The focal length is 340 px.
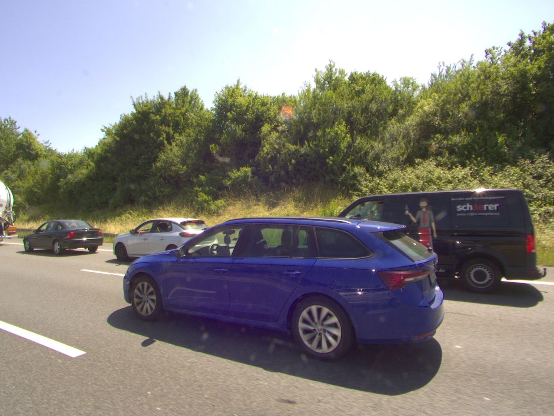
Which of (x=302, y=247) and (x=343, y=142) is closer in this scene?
(x=302, y=247)

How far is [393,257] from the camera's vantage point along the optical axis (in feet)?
11.1

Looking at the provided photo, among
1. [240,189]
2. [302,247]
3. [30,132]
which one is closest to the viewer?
[302,247]

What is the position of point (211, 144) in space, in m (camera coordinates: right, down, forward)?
(-5.77, -5.33, 29.46)

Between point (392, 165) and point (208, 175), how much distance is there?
1325 cm

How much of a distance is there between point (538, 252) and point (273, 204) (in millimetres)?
16940

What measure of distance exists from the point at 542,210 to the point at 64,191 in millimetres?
37691

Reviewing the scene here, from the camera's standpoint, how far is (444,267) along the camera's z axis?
3.57m

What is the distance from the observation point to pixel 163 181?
28.2 meters

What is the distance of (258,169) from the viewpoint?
2447cm

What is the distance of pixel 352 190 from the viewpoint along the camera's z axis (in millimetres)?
21288

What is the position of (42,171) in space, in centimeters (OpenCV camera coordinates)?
(-2913, -432, 4046)

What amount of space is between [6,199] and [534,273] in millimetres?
23410

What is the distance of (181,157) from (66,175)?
18464 mm

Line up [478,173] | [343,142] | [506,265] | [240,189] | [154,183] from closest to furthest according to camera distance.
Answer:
[506,265]
[478,173]
[343,142]
[240,189]
[154,183]

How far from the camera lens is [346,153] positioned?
22037 millimetres

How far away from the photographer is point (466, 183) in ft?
55.4

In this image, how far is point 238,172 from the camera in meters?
25.6

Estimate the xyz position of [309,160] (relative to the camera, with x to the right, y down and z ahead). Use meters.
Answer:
(2.14, -3.11, 23.45)

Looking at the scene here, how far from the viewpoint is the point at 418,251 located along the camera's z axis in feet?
11.5

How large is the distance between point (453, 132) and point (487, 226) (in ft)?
54.2

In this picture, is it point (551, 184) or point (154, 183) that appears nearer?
point (551, 184)

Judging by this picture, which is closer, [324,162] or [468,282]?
[468,282]
